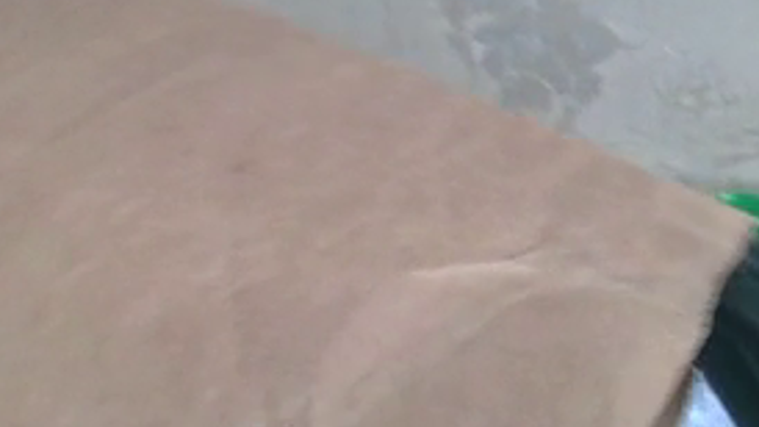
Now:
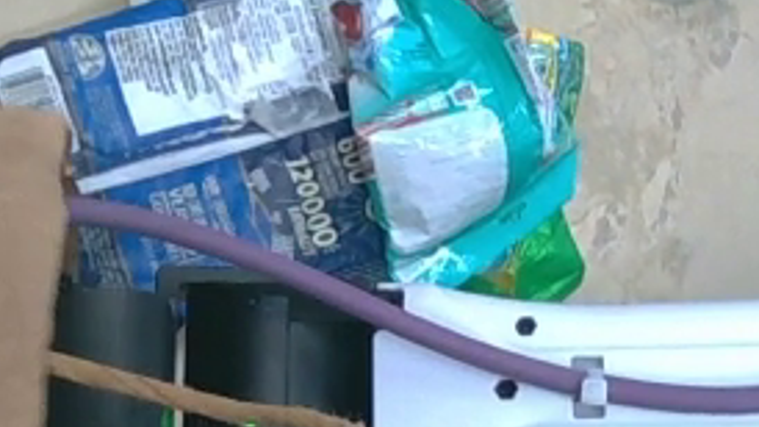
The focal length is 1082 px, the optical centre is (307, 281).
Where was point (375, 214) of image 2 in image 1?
out of view
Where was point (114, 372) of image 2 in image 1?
out of view
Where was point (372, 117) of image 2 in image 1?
out of view
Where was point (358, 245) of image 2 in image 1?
out of view
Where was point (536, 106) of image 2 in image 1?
out of view
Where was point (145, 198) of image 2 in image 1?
out of view
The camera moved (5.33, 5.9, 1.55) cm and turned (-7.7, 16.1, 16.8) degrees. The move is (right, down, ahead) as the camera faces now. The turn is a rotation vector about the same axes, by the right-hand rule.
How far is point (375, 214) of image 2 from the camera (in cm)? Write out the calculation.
In image 1: out of view, so can't triangulate
Depth ≈ 49.7 cm
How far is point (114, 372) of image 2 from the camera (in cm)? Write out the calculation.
In image 1: out of view, so can't triangulate
Depth ≈ 23.5 cm
